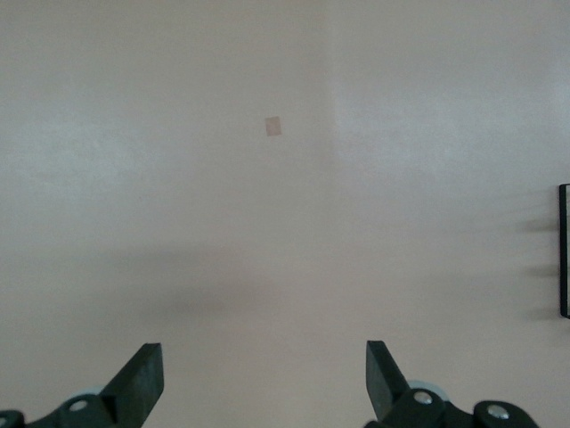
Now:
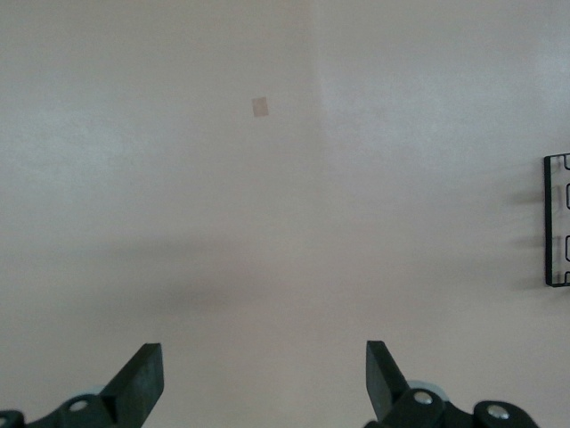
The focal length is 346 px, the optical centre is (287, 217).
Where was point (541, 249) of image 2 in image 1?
[555, 279]
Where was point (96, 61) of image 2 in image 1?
[111, 76]
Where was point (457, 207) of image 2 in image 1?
[470, 233]
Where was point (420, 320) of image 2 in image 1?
[430, 348]
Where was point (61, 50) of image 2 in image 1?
[77, 64]
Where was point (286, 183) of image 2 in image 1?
[296, 203]
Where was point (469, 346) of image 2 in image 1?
[480, 377]
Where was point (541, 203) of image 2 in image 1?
[556, 232]
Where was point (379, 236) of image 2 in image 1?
[390, 260]
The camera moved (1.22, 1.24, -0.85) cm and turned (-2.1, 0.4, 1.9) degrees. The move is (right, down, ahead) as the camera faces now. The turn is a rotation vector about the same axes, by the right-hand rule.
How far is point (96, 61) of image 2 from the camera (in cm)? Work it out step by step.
Same point in image 1: (111, 76)
Lens distortion: small
With the camera's turn undone = (111, 76) rotated by (2.1, -0.4, -1.9) degrees = (100, 67)
Shift in y = 67 − 61 = 6 px, too small to triangulate
Depth ≈ 55.7 cm
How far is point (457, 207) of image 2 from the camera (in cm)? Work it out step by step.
Same point in image 1: (470, 233)
Lens distortion: small
With the camera's turn undone = (470, 233) rotated by (2.1, -0.4, -1.9) degrees = (467, 214)
Shift in x = 467 − 457 = 10 px
Pixels from centre = 467 − 287 = 180 px
Depth = (focal length × move right − pixels from centre × move ahead) / shift = (346 × 1.22 − 180 × (-0.85)) / 10 = (422.12 − (-153)) / 10 = 575.12 / 10 = 57.5 cm
